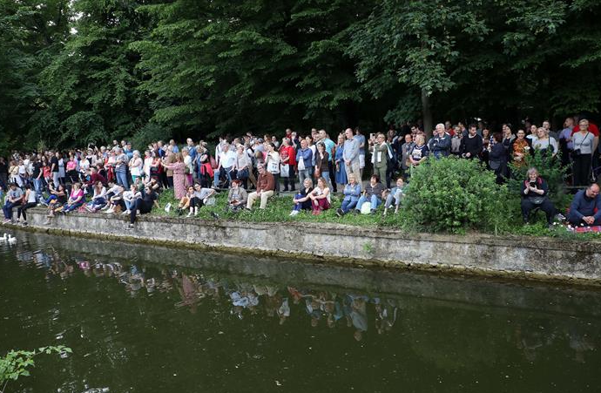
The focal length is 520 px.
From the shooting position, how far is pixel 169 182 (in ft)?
56.6

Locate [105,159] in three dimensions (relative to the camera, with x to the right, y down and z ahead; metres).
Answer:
(-6.84, -1.29, 18.50)

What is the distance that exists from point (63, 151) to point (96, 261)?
1243cm

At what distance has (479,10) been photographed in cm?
1180

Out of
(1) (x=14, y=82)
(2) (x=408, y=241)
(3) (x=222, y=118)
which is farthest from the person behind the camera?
(1) (x=14, y=82)

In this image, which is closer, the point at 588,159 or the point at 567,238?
the point at 567,238

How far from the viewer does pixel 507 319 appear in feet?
24.2

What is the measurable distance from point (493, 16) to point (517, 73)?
162cm

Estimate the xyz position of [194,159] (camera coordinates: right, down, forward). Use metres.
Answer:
(-3.22, -1.14, 15.97)

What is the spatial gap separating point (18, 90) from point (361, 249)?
2262 cm

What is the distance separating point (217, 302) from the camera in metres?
9.08

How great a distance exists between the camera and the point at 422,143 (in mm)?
11528

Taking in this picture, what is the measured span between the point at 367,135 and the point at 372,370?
1201 cm

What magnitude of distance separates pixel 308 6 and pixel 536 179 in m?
9.02

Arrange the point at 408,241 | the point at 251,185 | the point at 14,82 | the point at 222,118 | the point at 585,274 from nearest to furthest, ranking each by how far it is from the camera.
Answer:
1. the point at 585,274
2. the point at 408,241
3. the point at 251,185
4. the point at 222,118
5. the point at 14,82

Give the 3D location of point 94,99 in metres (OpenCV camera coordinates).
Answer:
(-9.37, -4.40, 23.98)

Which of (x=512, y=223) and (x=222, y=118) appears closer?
(x=512, y=223)

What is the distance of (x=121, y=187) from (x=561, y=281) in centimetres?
1308

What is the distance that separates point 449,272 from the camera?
9692 mm

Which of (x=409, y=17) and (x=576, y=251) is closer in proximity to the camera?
(x=576, y=251)

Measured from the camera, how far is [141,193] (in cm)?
1535

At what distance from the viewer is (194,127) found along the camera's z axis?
2106 centimetres

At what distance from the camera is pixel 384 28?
40.2 feet
